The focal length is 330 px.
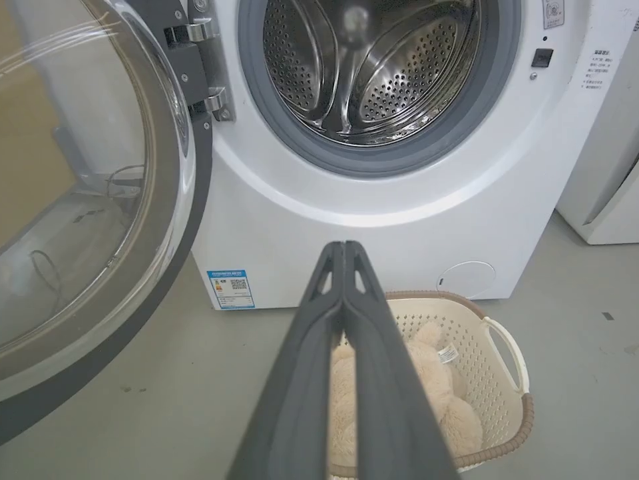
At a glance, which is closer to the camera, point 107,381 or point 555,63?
point 555,63

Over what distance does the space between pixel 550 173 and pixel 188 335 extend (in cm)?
70.6

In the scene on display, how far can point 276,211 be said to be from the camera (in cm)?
51.0

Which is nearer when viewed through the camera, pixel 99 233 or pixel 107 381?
pixel 99 233

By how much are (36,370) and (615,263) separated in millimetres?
1053

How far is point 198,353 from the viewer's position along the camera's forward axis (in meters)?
0.64

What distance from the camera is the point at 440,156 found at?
463 millimetres

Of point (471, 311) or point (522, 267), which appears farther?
point (522, 267)

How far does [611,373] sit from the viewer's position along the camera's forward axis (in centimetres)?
53.2

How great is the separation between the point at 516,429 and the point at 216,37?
1.901ft

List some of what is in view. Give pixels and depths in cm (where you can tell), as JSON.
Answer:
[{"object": "cream basket", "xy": [506, 354]}, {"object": "washing machine", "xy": [340, 227], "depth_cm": 52.7}]

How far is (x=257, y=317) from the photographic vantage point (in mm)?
688

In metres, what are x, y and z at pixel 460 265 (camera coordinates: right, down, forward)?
(0.257, 0.048, 0.579)

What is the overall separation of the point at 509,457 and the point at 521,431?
161mm

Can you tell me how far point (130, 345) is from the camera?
0.67 m

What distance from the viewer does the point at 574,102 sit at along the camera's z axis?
1.258 ft

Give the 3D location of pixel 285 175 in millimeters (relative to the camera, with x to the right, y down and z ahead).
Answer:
(-51, -96, 490)

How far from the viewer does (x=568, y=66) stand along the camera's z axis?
36.8 cm
